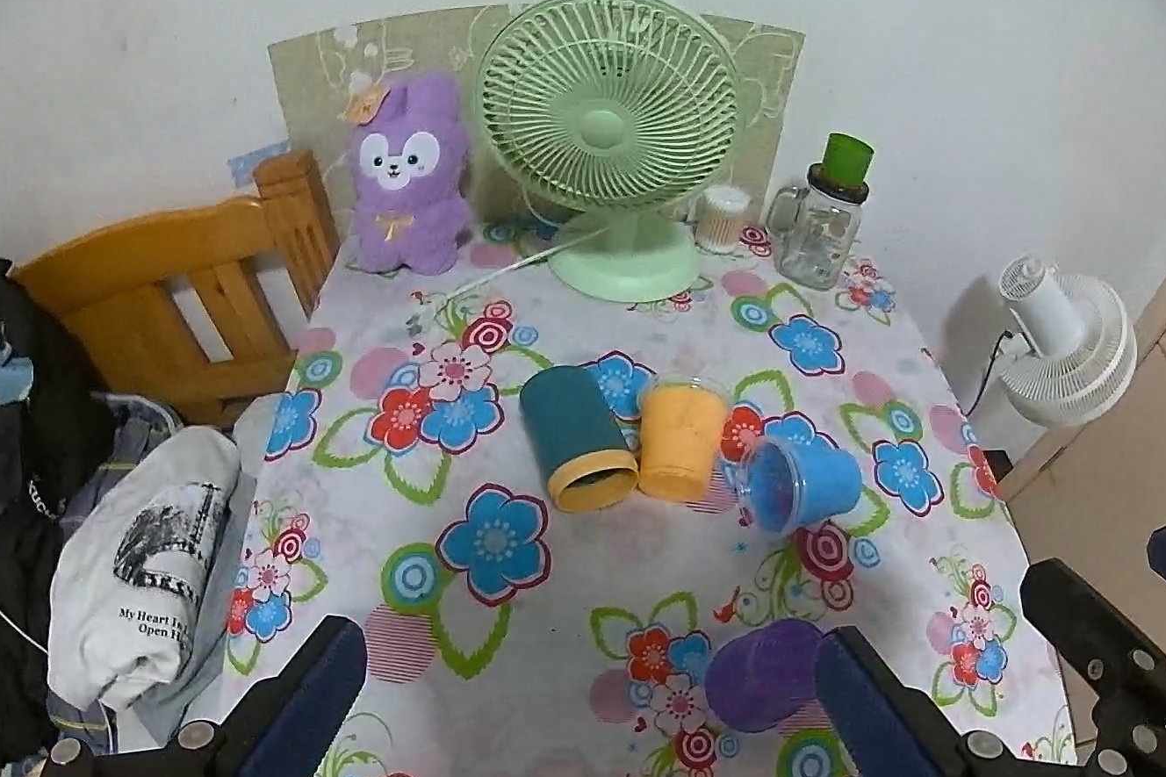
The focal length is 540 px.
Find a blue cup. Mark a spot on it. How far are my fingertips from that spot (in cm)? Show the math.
Where the fingertips would meet: pixel (584, 607), depth ≈ 13.1 cm
Blue cup: pixel (798, 490), depth ≈ 35.2 cm
Ahead = object depth − fingertip depth = 35.2 − 13.1 = 22.1 cm
Right of the fingertips ≈ 14.7 cm
Down from the fingertips ≈ -1.8 cm
Total distance = √(ahead² + right² + down²) = √(22.1² + 14.7² + (-1.8)²) = 26.6 cm
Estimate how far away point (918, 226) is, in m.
0.66
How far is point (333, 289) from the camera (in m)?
0.56
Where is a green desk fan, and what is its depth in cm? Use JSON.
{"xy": [603, 94], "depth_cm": 33.0}
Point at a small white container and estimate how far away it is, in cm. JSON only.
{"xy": [724, 205], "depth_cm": 56.3}
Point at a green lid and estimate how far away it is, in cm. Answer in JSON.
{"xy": [846, 161], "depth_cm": 45.6}
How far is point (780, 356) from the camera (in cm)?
52.1
